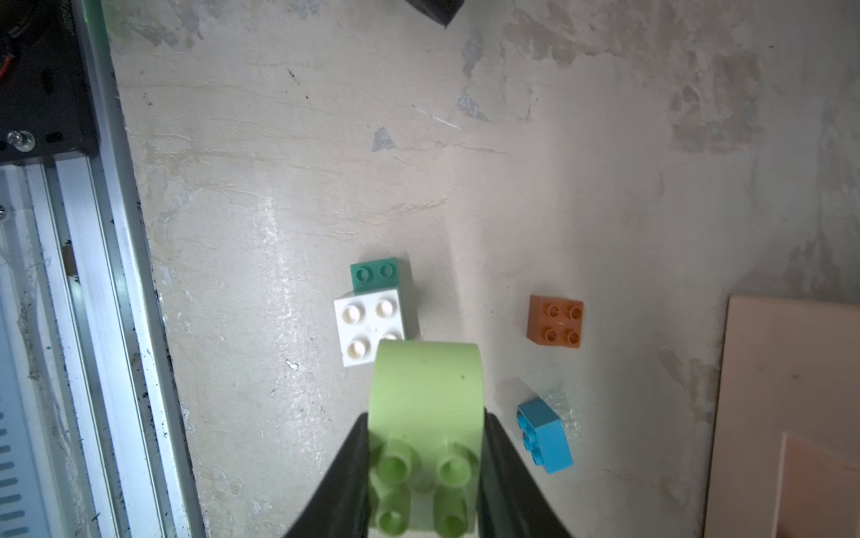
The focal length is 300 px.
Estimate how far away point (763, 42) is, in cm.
24.6
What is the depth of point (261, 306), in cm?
21.9
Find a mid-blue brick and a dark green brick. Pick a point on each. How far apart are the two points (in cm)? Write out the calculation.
Mid-blue brick: at (544, 440), depth ≈ 20.2 cm
Dark green brick: at (374, 275), depth ≈ 20.5 cm
Difference across the image ≈ 15.3 cm
Depth difference = 20.5 − 20.2 = 0.3 cm
Total distance = √(difference across the image² + depth difference²) = √(15.3² + 0.3²) = 15.3 cm
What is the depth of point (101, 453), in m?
0.21
